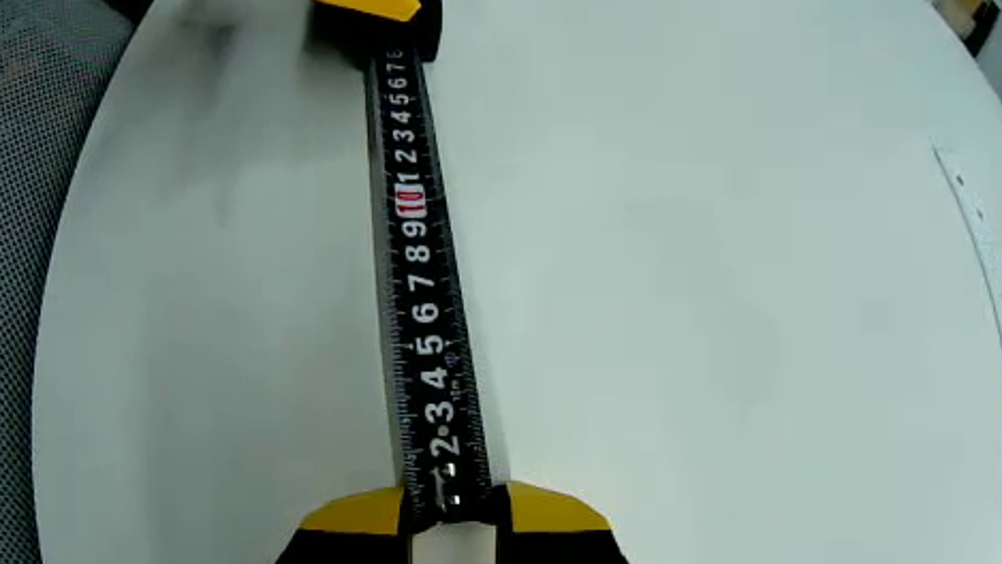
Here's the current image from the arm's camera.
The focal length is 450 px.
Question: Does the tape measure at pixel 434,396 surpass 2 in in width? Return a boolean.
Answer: False

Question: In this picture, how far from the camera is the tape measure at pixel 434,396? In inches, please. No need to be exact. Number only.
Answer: 5

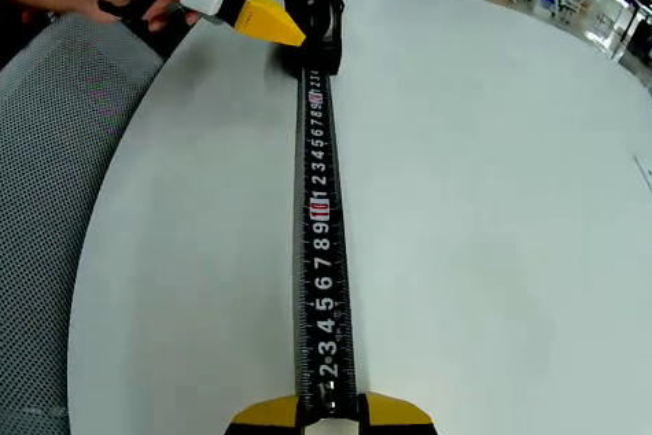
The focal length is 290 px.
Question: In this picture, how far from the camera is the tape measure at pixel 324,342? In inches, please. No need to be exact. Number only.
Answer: 5

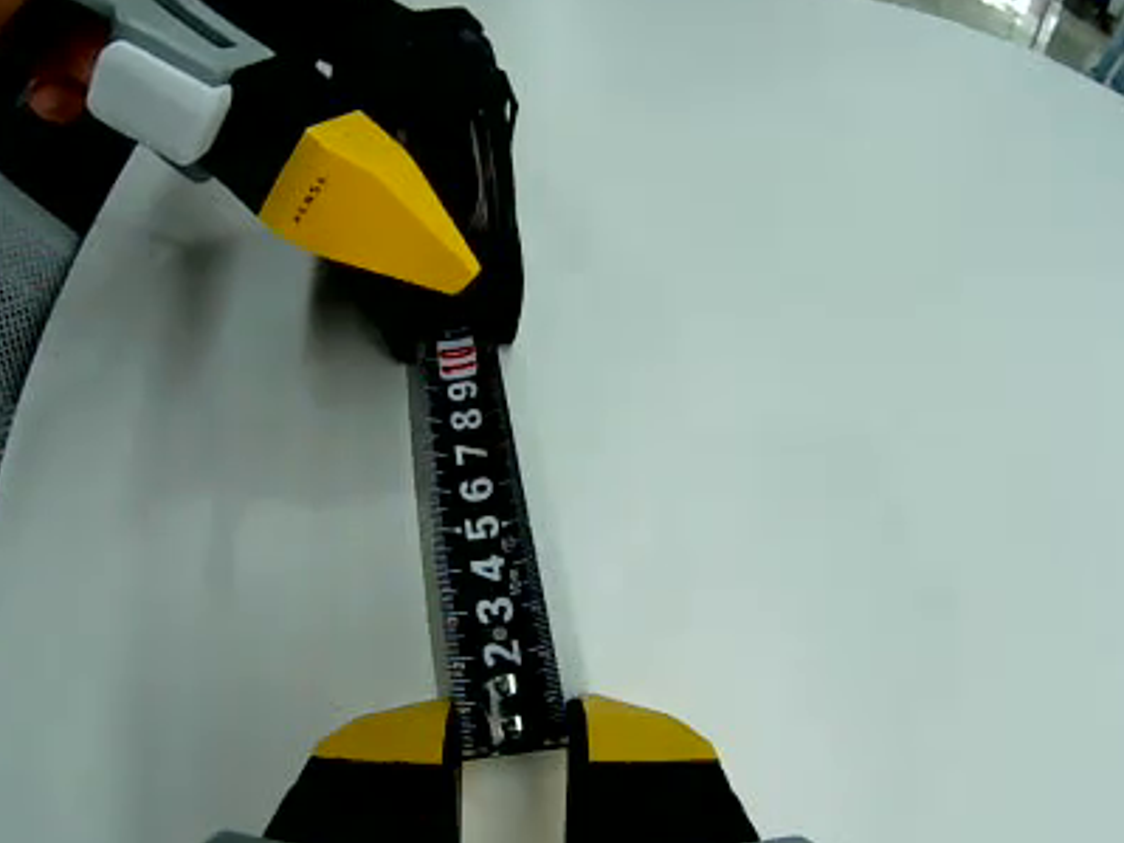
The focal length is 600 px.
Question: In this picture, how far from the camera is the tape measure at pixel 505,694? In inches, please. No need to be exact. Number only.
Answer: 4

